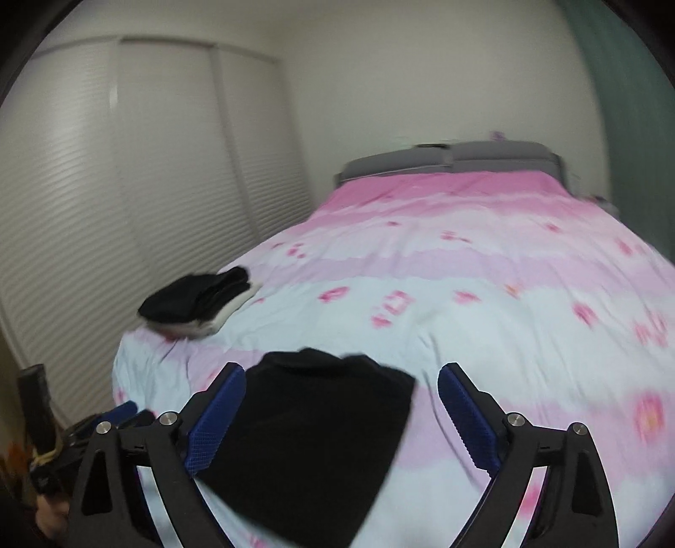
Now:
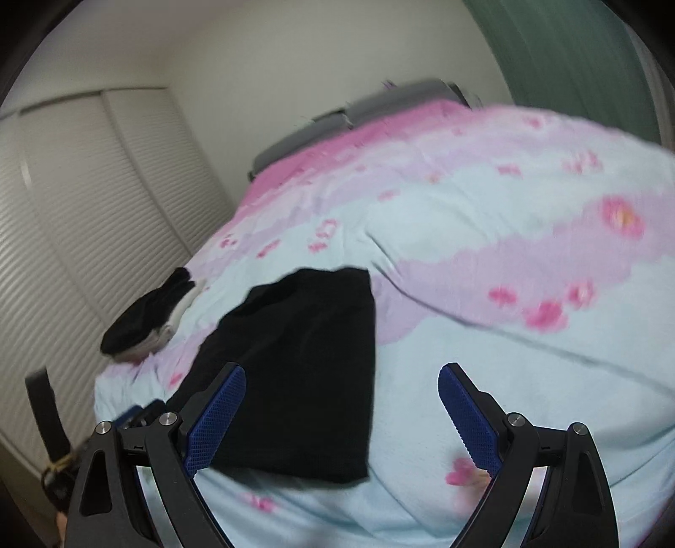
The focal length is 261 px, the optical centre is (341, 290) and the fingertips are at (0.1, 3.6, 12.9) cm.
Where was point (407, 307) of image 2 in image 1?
[434, 439]
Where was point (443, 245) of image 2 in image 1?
[491, 385]
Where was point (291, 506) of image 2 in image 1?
out of view
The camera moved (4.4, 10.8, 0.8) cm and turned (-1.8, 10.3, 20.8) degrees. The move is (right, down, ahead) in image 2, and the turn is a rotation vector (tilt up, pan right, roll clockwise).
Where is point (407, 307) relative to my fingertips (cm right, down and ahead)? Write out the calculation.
In image 1: (434, 439)
Lens distortion: too large to triangulate
Depth by eye ≈ 28.2 cm
Right of the camera = (x - centre x) × depth / focal length = (407 - 341) × 28.2 / 261 = 7.1 cm
Down from the camera = (y - centre y) × depth / focal length = (307 - 290) × 28.2 / 261 = 1.8 cm
From the fingertips = (right, down, depth) - fingertips = (7.1, 1.8, 28.2) - (0.1, 3.6, 12.9) = (7.0, -1.8, 15.3) cm
Is that point where the fingertips would close? no
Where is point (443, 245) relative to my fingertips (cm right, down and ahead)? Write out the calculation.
In image 1: (491, 385)
Lens distortion: too large to triangulate
Depth by eye ≈ 32.2 cm
Right of the camera ≈ 13.3 cm
Down from the camera ≈ -5.8 cm
From the fingertips = (right, down, depth) - fingertips = (13.3, -5.8, 32.2) - (0.1, 3.6, 12.9) = (13.2, -9.4, 19.3) cm
Is that point where the fingertips would close? no
